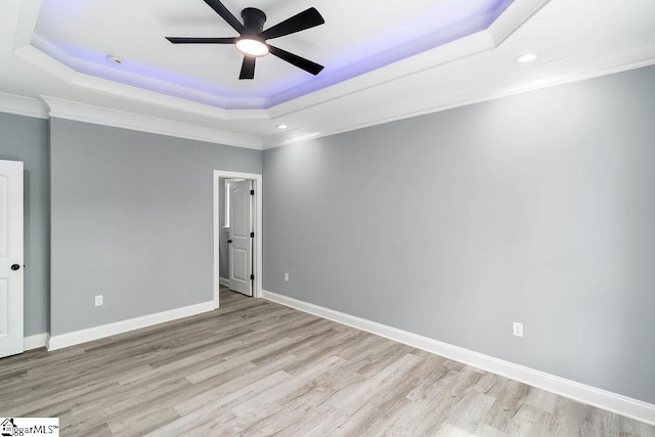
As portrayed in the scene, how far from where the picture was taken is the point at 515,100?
282 cm

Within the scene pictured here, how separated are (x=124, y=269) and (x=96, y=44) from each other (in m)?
2.55

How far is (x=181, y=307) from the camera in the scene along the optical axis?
175 inches

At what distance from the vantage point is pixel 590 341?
2.48 m

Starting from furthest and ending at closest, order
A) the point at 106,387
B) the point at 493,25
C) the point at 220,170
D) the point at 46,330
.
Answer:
the point at 220,170, the point at 46,330, the point at 106,387, the point at 493,25

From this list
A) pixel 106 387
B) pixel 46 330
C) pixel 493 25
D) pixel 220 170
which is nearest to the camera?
pixel 493 25

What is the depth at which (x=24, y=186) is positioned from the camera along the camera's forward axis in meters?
3.34

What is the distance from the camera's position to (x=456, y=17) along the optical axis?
91.8 inches

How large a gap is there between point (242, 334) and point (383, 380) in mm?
1888

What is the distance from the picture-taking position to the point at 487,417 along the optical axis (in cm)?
231

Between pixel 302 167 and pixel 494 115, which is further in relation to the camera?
pixel 302 167

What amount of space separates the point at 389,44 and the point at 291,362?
317 cm

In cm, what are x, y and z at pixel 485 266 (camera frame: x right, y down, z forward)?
(154, 47, 301)

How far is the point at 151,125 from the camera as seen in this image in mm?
4070

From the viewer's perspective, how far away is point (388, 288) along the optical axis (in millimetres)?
3760

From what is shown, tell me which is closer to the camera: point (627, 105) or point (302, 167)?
point (627, 105)

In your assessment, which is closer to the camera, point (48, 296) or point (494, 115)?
point (494, 115)

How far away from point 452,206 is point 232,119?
2954mm

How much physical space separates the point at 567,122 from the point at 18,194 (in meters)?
5.27

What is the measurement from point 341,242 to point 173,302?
2521 millimetres

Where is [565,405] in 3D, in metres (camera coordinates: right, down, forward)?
(1.88, 1.48, 2.44)

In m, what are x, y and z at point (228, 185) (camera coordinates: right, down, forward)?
(-1.99, -0.66, 6.22)

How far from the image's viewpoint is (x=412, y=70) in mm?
2703
